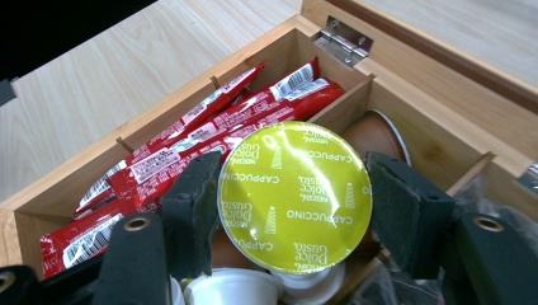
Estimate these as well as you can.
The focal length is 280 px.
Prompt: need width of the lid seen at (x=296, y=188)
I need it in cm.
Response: 4.5 cm

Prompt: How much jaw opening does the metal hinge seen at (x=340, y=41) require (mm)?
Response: 19 mm

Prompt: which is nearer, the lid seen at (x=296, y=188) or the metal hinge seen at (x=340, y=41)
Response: the lid

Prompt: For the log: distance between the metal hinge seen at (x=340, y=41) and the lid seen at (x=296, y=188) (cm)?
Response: 13.1 cm

